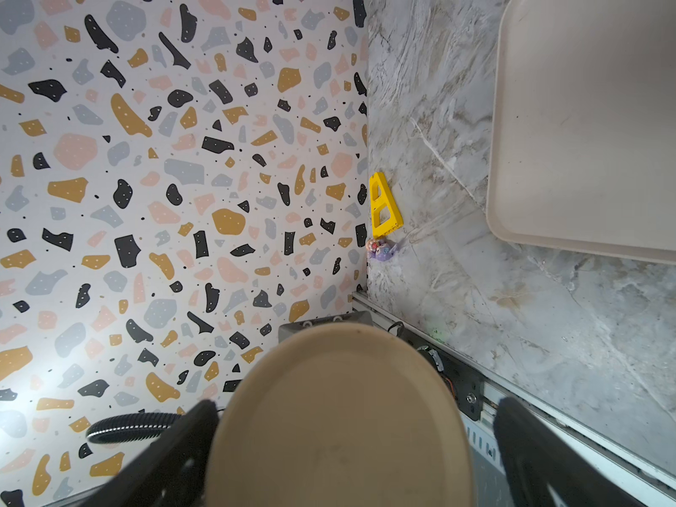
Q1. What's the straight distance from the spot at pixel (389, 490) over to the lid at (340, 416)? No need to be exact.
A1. 25 millimetres.

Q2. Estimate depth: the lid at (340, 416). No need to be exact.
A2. 93 millimetres.

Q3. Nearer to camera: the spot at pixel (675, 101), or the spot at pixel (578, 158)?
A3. The spot at pixel (675, 101).

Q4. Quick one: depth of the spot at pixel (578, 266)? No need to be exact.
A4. 280 millimetres.

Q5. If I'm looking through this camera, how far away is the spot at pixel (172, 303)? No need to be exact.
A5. 612 millimetres.

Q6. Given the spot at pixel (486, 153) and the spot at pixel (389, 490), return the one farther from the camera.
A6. The spot at pixel (486, 153).

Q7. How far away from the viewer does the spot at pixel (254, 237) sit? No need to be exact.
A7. 659 millimetres.

